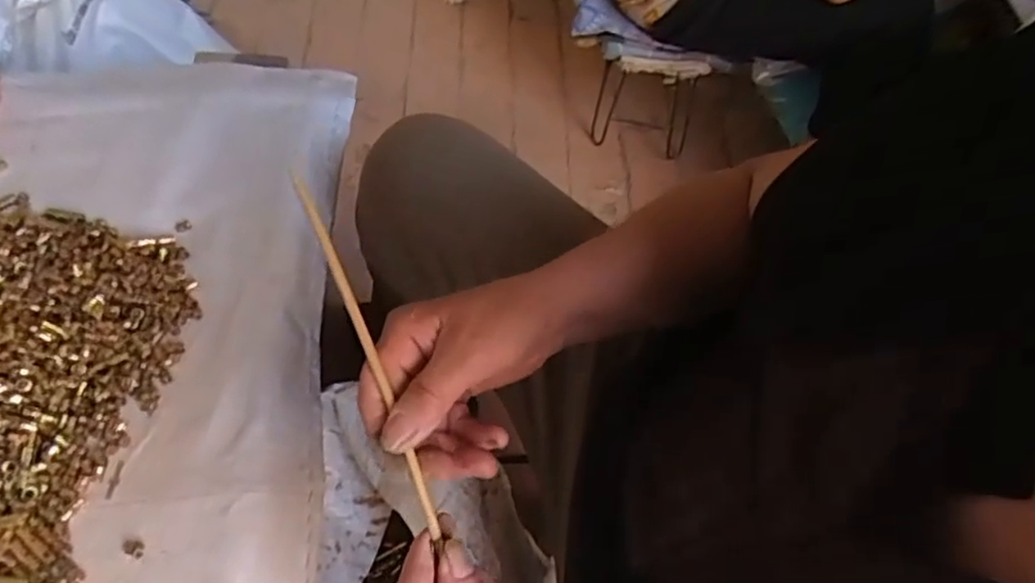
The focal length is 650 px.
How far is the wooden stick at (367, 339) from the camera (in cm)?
33.1
